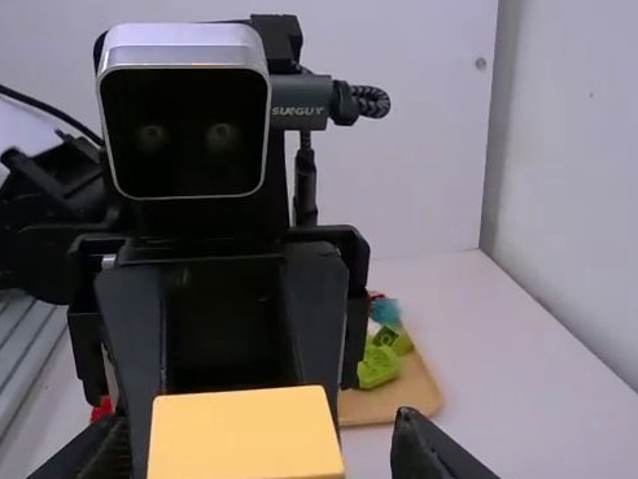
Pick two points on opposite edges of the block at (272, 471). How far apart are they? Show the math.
Real size ≈ 3.0 cm
Endpoints: (148, 471), (344, 471)
Apparent size = 344 − 148 = 196 px
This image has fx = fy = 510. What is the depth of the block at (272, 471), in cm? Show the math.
Depth = focal length × real size ÷ apparent size = 510 × 3.0 ÷ 196 = 7.8 cm
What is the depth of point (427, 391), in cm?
55.7
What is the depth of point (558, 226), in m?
0.671
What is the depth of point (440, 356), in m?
0.615
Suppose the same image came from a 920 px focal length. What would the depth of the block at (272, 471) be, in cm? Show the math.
Depth = focal length × real size ÷ apparent size = 920 × 3.0 ÷ 196 = 14.1 cm
